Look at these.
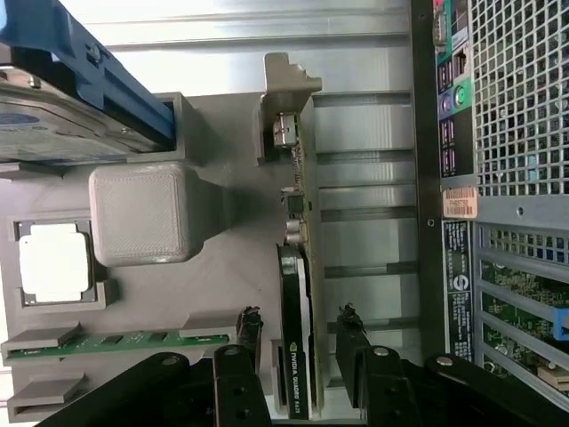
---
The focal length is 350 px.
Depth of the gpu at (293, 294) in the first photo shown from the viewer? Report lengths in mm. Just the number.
163
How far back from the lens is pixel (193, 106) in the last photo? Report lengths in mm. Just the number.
234
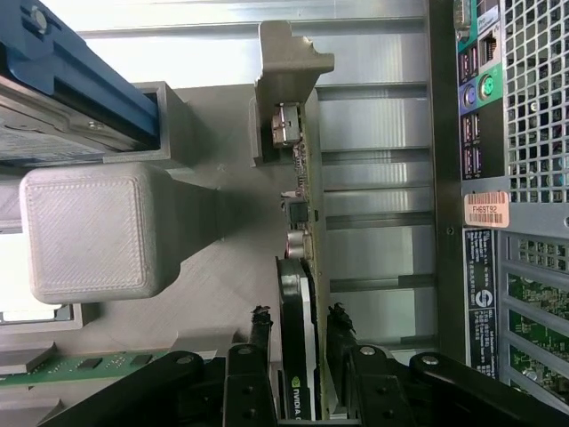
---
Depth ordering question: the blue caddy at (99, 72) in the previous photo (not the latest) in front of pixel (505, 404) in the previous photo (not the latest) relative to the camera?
no
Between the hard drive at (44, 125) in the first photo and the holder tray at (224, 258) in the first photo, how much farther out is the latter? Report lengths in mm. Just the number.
108
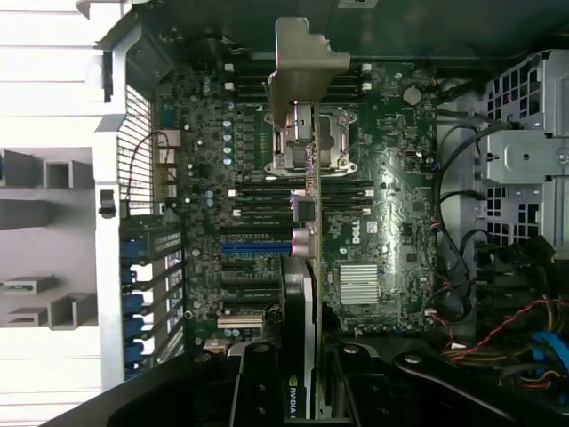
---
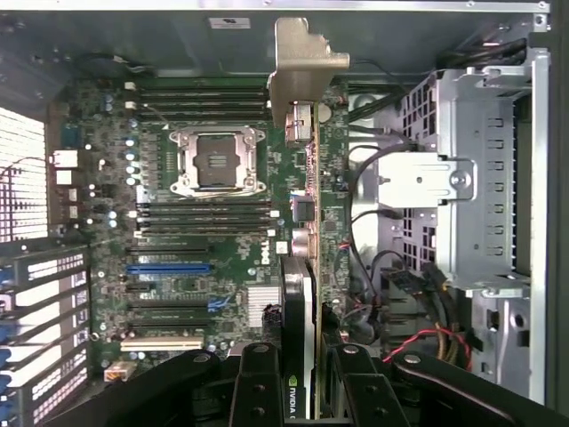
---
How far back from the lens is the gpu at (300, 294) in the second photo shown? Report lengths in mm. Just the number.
137
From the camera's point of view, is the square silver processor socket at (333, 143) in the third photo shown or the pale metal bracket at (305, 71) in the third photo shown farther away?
square silver processor socket
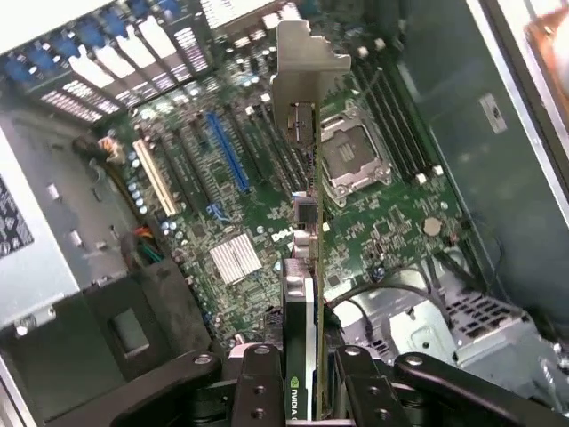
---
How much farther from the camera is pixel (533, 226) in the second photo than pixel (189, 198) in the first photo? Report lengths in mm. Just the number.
47
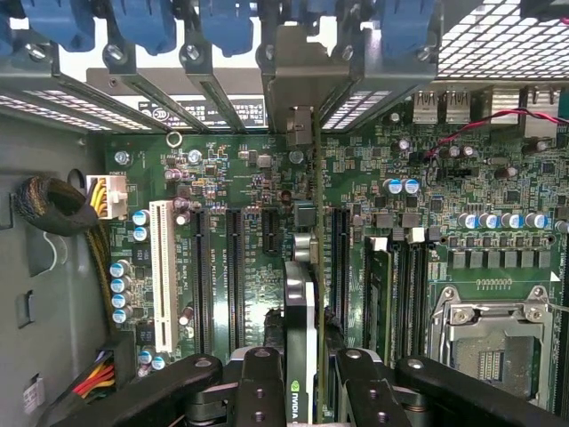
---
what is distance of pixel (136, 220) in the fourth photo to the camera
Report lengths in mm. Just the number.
377
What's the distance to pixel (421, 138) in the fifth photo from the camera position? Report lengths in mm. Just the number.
380
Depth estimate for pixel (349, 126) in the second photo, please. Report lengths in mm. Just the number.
215
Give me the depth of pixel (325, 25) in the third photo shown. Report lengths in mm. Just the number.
315
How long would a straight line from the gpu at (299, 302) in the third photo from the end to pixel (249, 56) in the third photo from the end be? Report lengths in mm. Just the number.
275
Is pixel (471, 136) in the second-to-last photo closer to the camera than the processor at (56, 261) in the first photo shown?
no
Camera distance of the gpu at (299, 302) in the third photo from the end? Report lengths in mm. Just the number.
129
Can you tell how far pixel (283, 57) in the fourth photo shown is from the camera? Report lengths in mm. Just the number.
118
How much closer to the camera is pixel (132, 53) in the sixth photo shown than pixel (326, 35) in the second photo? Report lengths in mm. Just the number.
121
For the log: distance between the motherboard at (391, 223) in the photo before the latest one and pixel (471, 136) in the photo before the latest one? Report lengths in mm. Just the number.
119
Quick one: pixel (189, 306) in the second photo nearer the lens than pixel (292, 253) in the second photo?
no
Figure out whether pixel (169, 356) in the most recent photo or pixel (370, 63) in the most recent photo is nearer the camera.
pixel (370, 63) in the most recent photo
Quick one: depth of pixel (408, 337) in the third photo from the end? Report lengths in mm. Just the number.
314
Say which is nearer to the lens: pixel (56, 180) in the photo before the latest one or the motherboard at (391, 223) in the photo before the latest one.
pixel (56, 180) in the photo before the latest one
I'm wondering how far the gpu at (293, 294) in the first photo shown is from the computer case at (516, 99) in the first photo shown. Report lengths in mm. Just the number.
133
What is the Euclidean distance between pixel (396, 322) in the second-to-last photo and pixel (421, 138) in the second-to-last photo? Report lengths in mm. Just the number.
199
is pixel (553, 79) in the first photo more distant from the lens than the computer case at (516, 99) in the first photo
no
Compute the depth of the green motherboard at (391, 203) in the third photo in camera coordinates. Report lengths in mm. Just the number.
394
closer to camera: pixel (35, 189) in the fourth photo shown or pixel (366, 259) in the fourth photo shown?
pixel (35, 189) in the fourth photo shown
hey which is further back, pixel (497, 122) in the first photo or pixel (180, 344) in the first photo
pixel (180, 344) in the first photo
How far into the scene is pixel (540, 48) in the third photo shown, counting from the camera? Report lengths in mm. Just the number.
349
